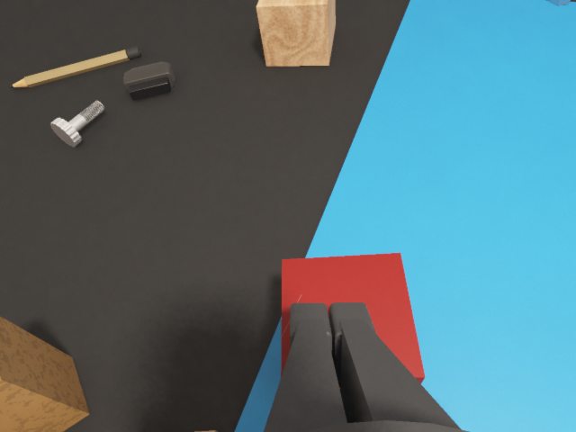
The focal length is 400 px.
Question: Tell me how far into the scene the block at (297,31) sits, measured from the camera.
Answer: About 10.4 inches.

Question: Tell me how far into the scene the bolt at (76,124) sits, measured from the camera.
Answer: About 10.1 inches.

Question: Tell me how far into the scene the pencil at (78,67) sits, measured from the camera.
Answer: About 12.2 inches.

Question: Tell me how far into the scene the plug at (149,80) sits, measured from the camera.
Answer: About 11.1 inches.

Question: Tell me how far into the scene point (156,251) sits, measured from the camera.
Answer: About 8.1 inches.

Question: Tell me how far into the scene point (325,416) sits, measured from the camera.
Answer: About 2.4 inches.

